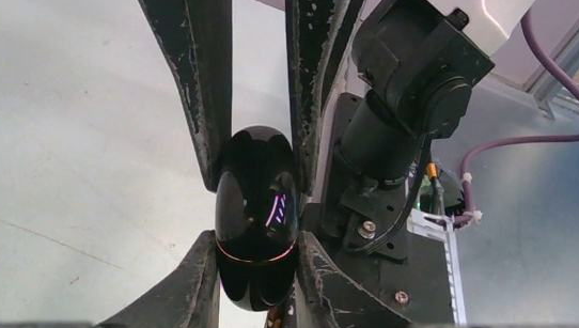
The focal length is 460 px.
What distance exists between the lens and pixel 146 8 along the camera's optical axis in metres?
0.116

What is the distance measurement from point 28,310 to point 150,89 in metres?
0.221

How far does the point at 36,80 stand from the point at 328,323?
365 mm

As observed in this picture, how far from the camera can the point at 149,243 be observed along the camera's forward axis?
291mm

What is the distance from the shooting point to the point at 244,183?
0.413 feet

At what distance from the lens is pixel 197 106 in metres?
0.129

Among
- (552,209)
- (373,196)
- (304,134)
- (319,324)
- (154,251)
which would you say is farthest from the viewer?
(552,209)

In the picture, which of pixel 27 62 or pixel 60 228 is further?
pixel 27 62

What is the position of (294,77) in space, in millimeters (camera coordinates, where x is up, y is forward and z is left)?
(23, 123, -1)

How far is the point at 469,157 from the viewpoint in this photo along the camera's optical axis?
0.469m

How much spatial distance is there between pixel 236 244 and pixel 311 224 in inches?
9.05

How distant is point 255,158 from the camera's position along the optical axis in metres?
0.132

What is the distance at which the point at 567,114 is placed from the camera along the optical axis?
2.133 ft

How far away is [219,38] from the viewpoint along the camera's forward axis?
0.142m

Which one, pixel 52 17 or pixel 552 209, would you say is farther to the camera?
pixel 552 209

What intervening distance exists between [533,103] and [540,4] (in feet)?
0.414

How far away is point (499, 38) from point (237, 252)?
250 millimetres

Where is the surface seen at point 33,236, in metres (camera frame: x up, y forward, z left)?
(-0.044, 0.267, 0.154)

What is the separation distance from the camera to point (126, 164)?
1.088ft

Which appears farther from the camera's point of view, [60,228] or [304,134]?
[60,228]

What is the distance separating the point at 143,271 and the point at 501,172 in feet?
1.252

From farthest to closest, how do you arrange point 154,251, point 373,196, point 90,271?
1. point 373,196
2. point 154,251
3. point 90,271

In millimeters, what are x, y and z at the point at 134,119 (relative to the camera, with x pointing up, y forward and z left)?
(36, 369, 126)
